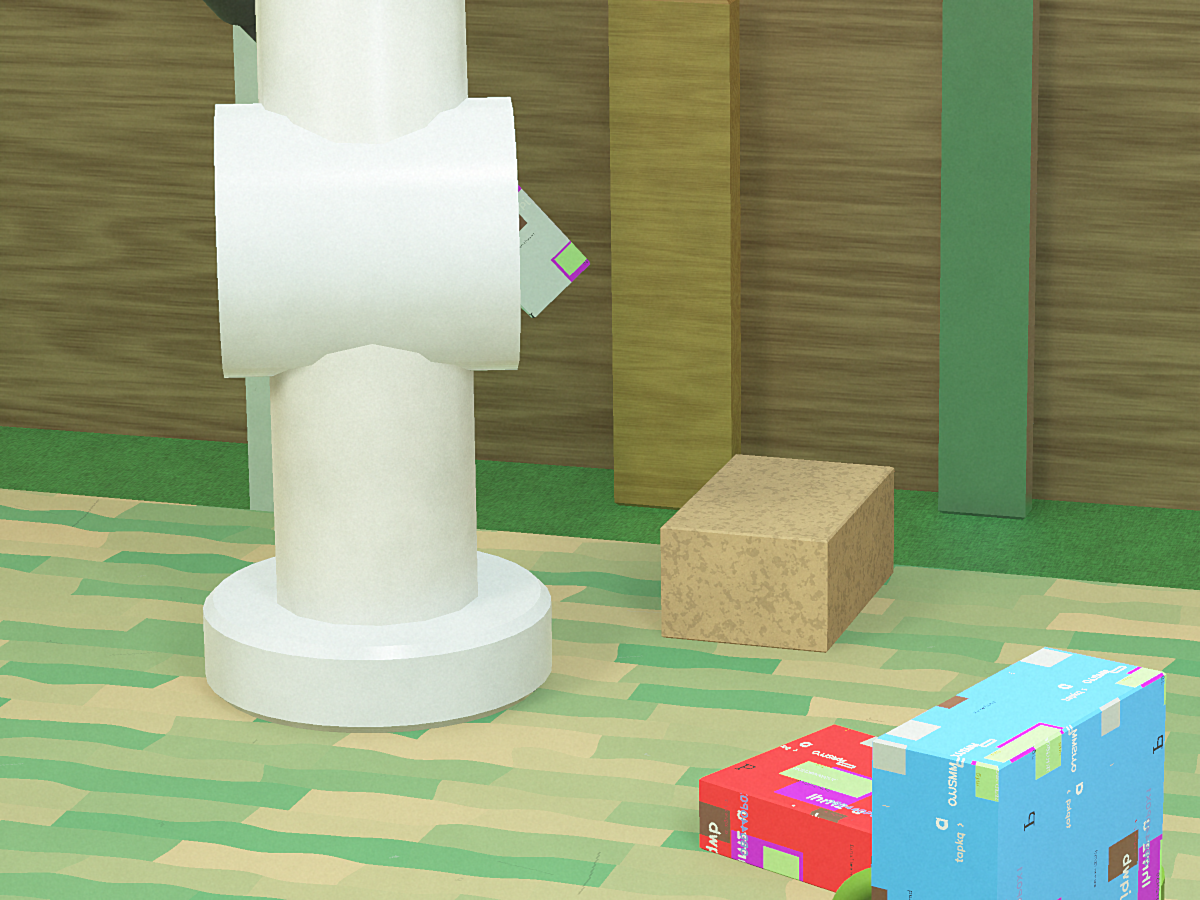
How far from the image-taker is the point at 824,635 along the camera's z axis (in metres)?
1.84

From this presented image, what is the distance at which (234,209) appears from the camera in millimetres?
1714

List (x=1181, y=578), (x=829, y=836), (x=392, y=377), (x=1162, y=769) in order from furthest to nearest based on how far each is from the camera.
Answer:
1. (x=1181, y=578)
2. (x=392, y=377)
3. (x=829, y=836)
4. (x=1162, y=769)

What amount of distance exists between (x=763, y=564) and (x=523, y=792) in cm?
18.8

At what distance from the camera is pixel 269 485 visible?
13.986 ft

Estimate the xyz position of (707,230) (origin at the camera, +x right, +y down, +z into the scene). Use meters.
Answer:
(0.109, -0.223, 4.674)

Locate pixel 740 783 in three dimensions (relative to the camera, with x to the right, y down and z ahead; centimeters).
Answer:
(5.0, 11.8, 162.5)

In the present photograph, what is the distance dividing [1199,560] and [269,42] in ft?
9.67

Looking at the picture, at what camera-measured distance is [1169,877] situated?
1.61 m

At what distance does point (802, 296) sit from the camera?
480.3 cm

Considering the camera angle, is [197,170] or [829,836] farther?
[197,170]

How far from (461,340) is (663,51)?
2.92 metres

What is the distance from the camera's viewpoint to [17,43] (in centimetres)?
496.7

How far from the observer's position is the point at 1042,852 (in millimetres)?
1235

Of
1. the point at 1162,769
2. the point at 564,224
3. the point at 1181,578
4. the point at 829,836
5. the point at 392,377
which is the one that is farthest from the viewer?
the point at 564,224

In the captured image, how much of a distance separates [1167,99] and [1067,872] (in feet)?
11.32

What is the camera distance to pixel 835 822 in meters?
1.59

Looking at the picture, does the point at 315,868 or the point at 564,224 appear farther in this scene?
the point at 564,224

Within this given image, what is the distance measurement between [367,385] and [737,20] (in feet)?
9.60

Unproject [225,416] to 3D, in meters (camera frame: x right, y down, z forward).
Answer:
(-0.410, -0.037, 5.024)

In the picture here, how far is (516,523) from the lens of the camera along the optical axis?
4737mm

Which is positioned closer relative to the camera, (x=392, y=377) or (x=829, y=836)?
(x=829, y=836)

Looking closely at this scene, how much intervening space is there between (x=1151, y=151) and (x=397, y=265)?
9.894 feet
